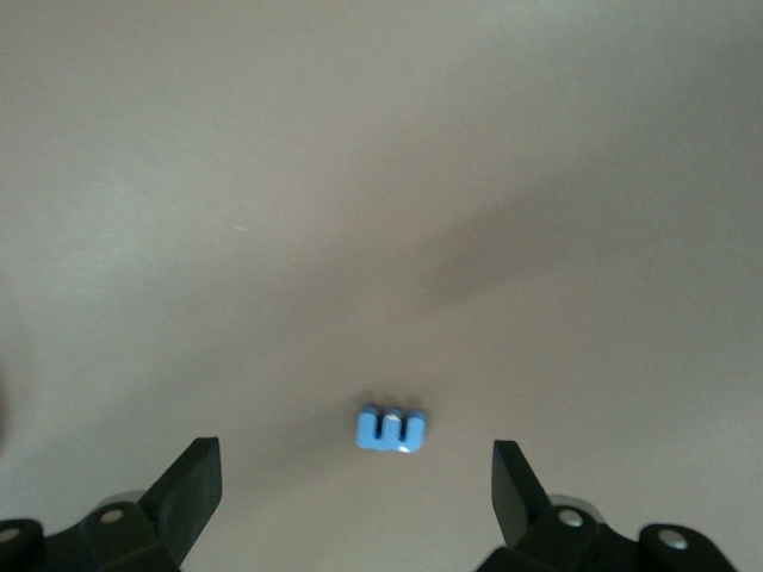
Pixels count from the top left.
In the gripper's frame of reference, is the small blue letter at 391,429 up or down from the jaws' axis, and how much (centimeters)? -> down by 2.4
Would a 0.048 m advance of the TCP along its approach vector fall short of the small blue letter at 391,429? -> Yes
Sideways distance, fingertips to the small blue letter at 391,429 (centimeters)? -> right by 1.4
